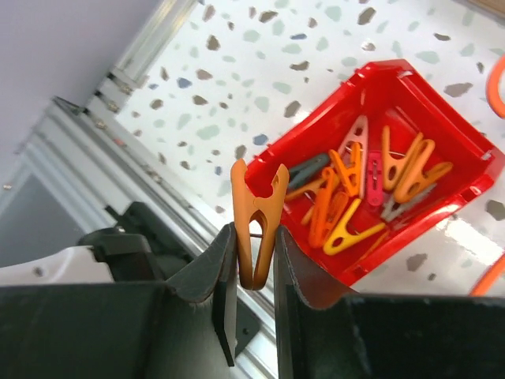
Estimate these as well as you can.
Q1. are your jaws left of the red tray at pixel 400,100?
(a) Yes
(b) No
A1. a

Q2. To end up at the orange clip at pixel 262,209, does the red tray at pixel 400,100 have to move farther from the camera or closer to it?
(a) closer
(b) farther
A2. a

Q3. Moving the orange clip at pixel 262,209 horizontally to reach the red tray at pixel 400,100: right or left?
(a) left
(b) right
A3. b

